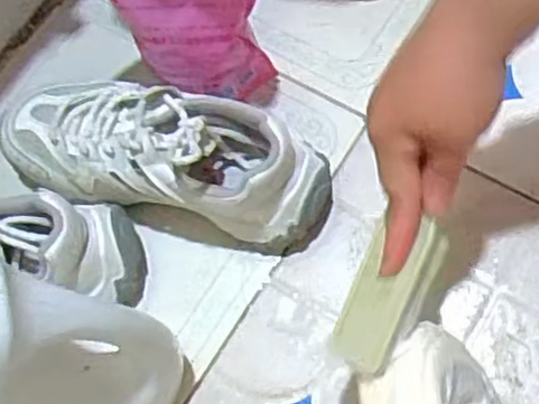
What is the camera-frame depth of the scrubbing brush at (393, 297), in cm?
41.4
